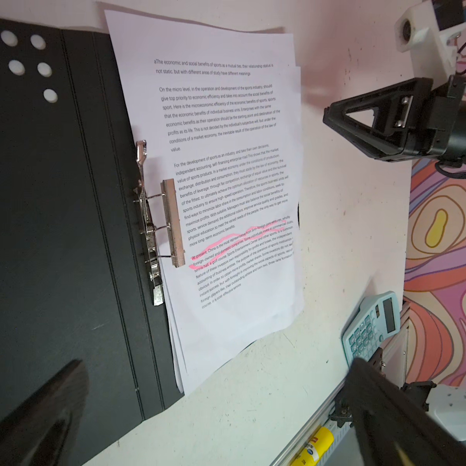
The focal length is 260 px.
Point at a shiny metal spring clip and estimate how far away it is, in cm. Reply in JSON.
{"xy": [174, 221], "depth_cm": 21.3}
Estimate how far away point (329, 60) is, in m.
0.36
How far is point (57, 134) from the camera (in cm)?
17.8
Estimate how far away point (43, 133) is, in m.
0.17
